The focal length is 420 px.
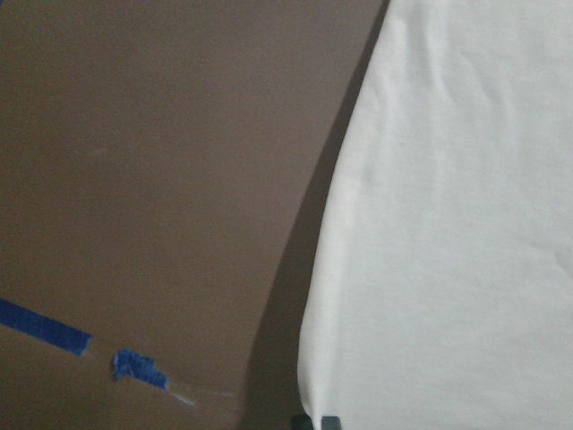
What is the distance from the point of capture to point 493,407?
0.17 metres

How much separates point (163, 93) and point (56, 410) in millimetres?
140

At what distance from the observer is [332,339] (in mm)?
173

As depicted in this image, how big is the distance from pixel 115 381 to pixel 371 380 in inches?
4.17

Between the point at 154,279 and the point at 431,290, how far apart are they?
0.12 m

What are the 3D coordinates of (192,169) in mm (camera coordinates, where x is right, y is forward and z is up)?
(-39, 175, 20)

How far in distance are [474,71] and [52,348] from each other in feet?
0.69

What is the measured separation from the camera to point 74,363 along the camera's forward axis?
6.82 inches

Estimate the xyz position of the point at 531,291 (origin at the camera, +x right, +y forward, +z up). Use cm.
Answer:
(10.1, 17.2, -3.1)

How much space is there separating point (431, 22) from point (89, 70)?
5.70 inches

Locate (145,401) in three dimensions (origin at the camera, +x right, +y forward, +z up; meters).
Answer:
(-0.059, 0.173, -0.077)

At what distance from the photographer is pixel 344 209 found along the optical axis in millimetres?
173

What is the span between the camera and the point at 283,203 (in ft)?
0.57

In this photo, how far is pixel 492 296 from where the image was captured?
0.565 feet

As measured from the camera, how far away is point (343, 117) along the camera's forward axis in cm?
17.4

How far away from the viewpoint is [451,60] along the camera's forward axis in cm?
17.4

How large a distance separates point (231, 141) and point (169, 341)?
8.8 centimetres

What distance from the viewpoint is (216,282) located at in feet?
0.57
